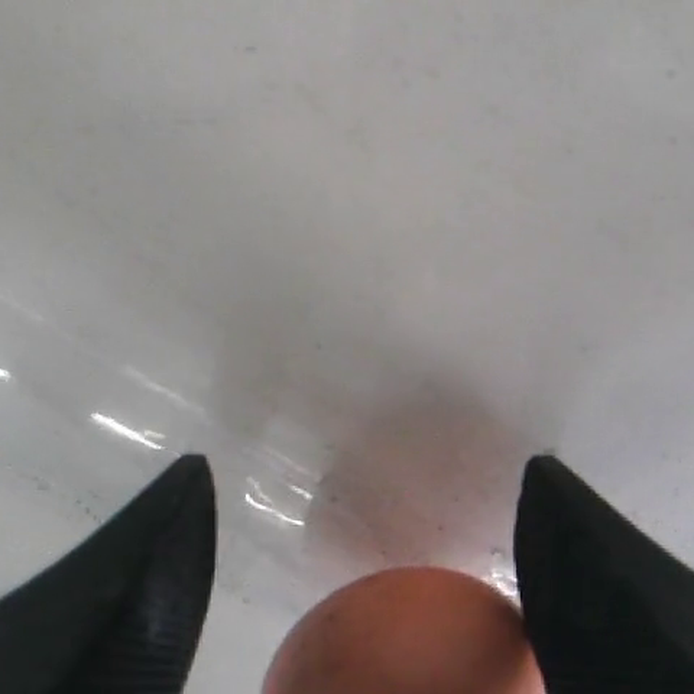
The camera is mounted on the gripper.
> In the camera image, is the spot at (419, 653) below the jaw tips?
Yes
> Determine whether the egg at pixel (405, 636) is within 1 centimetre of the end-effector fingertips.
No
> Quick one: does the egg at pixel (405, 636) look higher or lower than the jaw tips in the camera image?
Lower
